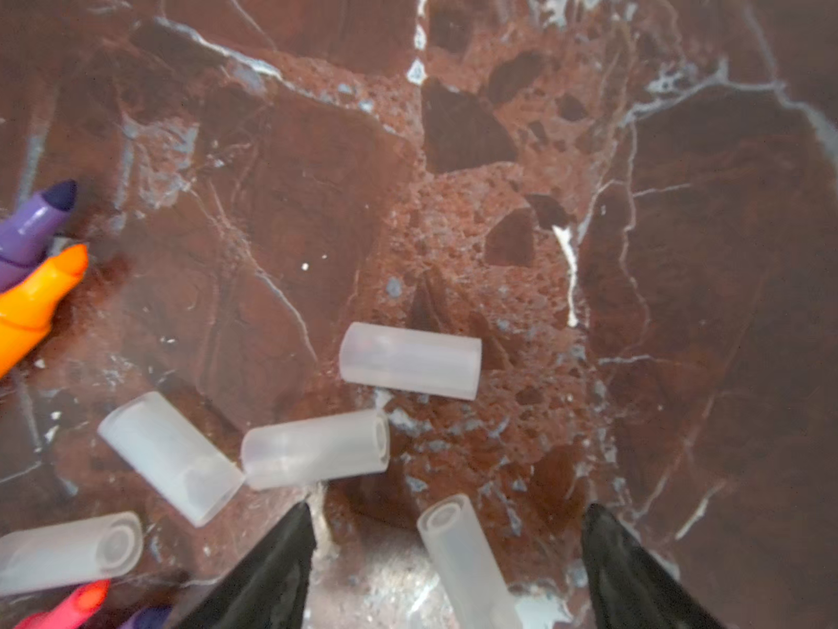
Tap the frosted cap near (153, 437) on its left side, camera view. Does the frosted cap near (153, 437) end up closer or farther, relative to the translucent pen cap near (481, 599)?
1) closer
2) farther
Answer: 1
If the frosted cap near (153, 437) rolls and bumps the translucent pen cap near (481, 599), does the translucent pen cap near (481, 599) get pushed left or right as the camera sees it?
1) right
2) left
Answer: 1
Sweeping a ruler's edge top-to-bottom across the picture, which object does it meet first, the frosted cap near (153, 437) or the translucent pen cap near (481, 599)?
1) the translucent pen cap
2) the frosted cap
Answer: 2
